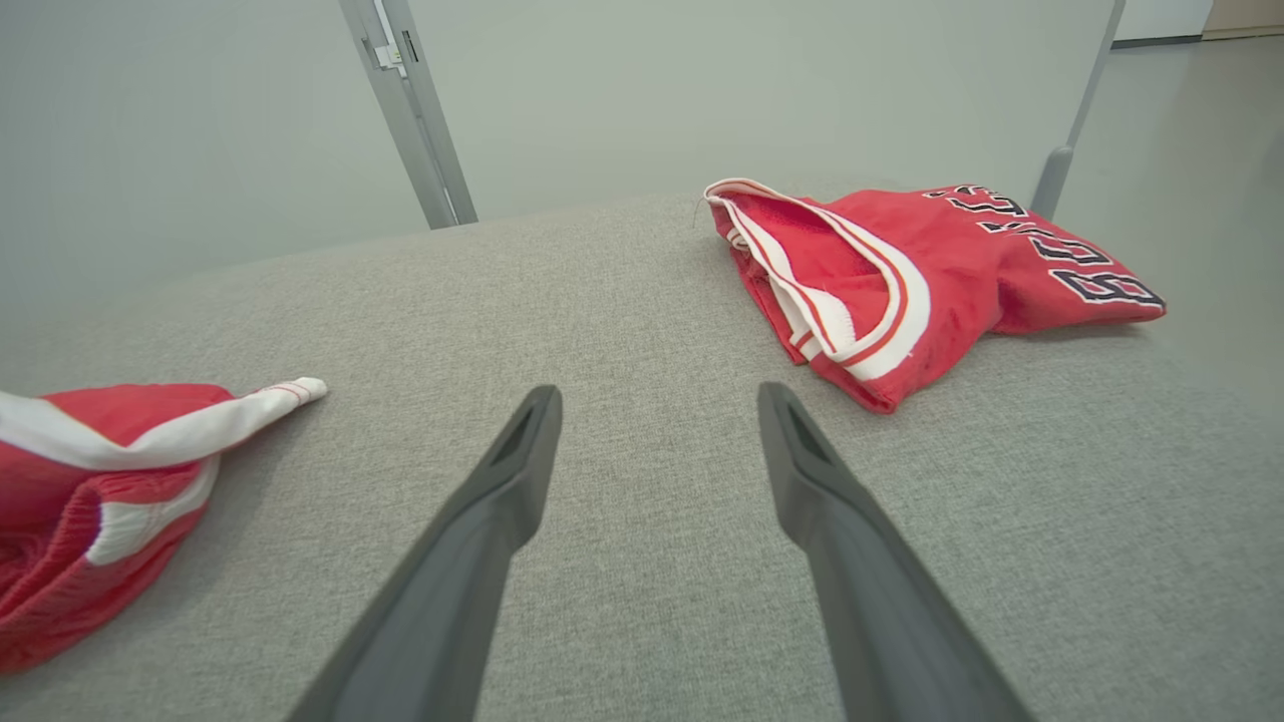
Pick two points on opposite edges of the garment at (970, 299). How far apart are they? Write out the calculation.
Physical span ≈ 21.1 cm
Endpoints: (750, 293), (1164, 306)
Apparent span = √((1164 - 750)² + (306 - 293)²) = 414 px
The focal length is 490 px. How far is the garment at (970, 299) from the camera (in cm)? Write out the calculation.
Distance from the camera = focal length × physical span / apparent span = 490 × 21.1 / 414 = 25.0 cm
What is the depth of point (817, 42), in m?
0.65
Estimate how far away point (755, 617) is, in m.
0.16
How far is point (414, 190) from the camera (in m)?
0.68
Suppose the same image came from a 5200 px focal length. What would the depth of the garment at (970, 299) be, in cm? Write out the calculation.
Distance from the camera = focal length × physical span / apparent span = 5200 × 21.1 / 414 = 265.0 cm
